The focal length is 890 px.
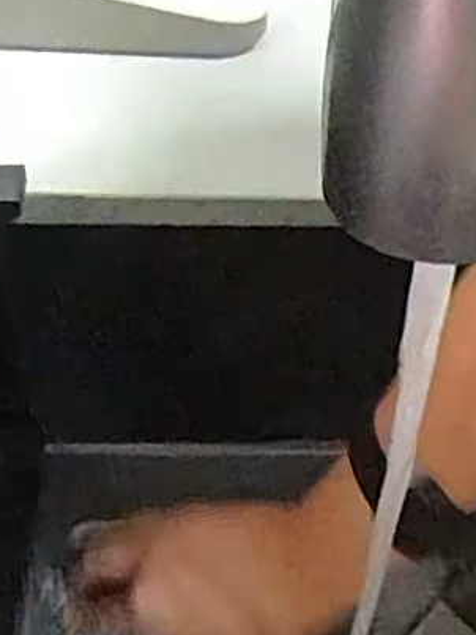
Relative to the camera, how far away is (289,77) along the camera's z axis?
621mm

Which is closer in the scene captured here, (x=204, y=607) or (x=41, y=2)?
(x=204, y=607)

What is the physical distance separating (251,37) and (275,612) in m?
0.368

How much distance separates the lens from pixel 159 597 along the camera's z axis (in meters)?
0.450

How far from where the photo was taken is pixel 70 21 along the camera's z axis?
1.866 feet

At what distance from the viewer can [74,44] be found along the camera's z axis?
23.07 inches

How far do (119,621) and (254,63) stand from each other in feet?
1.213

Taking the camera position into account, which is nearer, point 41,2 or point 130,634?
point 130,634

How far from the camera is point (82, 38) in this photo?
0.583 meters

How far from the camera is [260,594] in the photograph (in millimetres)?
449

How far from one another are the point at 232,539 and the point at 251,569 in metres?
0.018

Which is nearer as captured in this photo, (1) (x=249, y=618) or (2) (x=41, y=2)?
(1) (x=249, y=618)

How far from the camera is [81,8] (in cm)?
56.3

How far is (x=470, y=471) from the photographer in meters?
0.365

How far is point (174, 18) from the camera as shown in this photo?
0.572 meters

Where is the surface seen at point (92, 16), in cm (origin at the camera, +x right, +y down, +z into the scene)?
(-9.4, -19.3, 56.8)

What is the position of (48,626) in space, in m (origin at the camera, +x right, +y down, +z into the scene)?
(-0.110, 0.178, 0.520)

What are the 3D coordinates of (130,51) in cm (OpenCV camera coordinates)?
(-7.3, -17.9, 59.4)

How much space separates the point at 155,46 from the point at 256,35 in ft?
0.225

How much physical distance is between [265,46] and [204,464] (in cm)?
28.8

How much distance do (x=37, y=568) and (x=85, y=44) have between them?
0.335 meters
